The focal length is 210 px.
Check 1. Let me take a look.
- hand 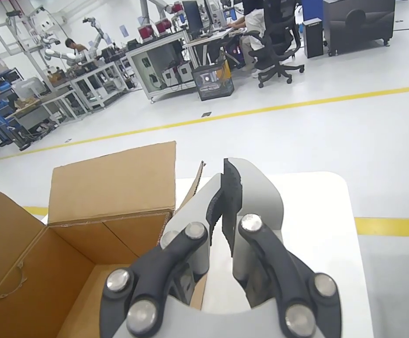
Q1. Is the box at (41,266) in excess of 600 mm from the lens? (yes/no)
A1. No.

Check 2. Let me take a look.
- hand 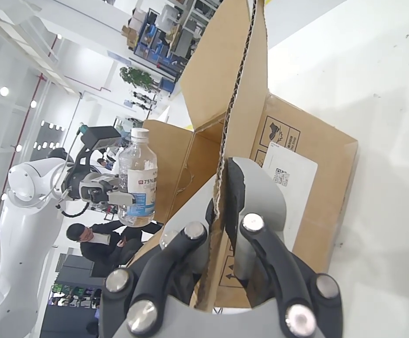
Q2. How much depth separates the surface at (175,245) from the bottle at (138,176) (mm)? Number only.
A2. 284

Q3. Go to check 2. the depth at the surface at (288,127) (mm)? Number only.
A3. 195

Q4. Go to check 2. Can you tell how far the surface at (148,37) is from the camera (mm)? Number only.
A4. 4761

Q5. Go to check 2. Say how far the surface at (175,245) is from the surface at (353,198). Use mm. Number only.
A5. 269

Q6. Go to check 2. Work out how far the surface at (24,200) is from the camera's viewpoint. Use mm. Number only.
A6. 442

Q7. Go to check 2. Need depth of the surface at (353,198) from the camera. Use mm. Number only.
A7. 252

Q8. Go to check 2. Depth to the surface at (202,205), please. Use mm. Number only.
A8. 102

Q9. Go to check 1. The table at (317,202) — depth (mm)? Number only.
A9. 421

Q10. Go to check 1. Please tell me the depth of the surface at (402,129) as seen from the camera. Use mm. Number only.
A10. 1292

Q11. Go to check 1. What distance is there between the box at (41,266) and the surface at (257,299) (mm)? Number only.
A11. 494

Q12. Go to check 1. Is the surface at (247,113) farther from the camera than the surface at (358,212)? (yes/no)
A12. Yes.

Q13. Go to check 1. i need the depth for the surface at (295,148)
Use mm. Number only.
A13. 1542

